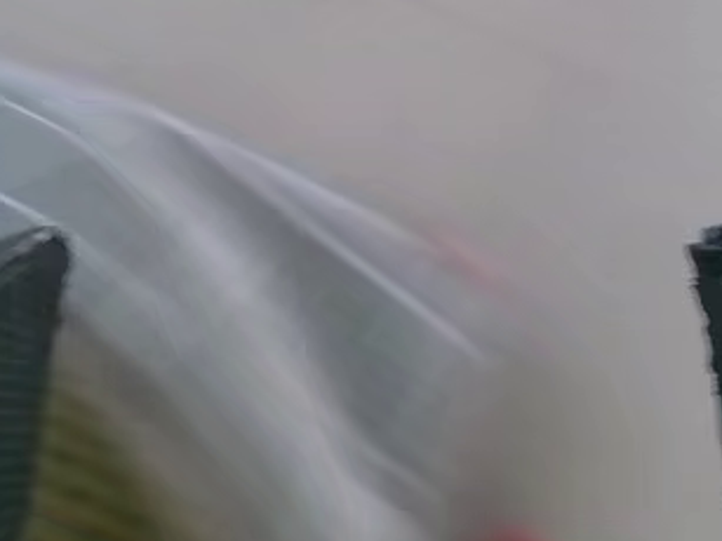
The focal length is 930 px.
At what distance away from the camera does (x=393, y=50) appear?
0.900 feet

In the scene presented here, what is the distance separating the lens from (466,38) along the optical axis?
284 mm

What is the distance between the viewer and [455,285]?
0.690 feet

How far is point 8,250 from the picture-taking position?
0.09m

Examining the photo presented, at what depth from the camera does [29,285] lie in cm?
9.1

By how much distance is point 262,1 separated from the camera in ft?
0.91

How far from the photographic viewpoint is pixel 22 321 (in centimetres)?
8.8
